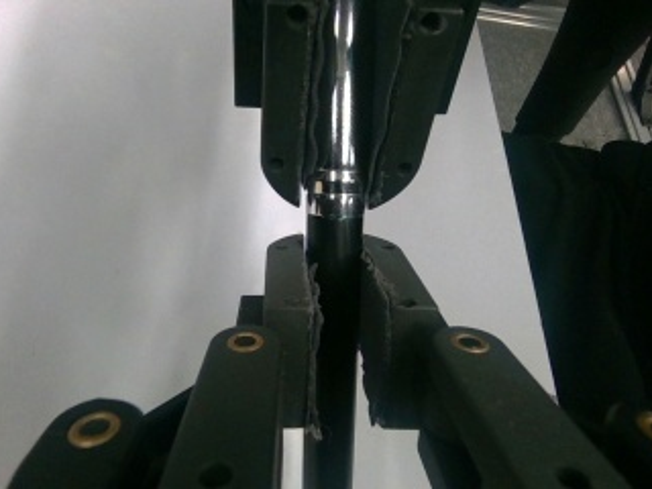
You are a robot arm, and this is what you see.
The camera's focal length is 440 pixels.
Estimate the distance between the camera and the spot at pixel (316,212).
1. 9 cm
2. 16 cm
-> 1
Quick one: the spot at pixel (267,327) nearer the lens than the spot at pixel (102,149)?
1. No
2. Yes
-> 2
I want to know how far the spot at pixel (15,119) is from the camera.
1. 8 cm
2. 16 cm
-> 2
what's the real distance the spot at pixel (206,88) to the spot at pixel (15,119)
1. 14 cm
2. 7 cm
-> 2
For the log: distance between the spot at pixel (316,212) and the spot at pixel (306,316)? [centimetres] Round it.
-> 2 cm.
